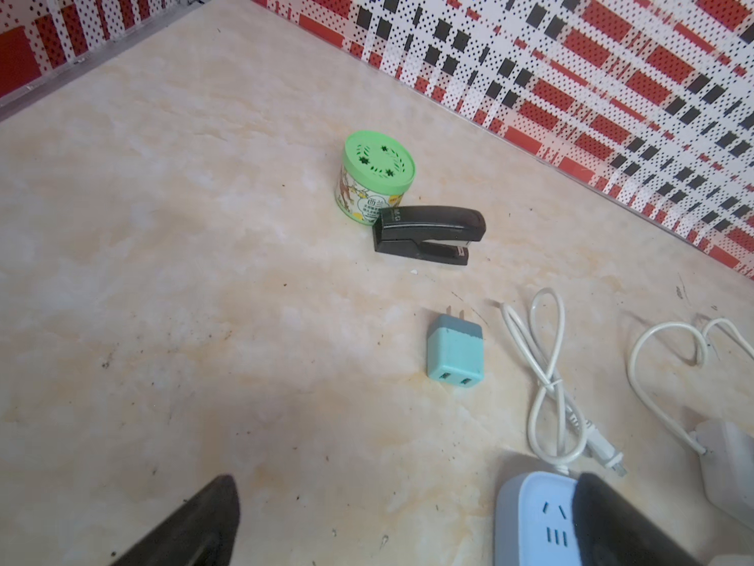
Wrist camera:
If the robot picked up the teal charger plug and carried it over to the blue power strip, would it move up or down in the image?
down
Looking at this image, is the green round tin at (378, 166) placed to the right or the left of the blue power strip?
left
With respect to the green round tin at (378, 166), what is the relative position of the teal charger plug at (454, 351) along the camera's left/right, up/down and forward/back axes? Answer in millimeters. Positive means right and down and forward.
62, 149, -39
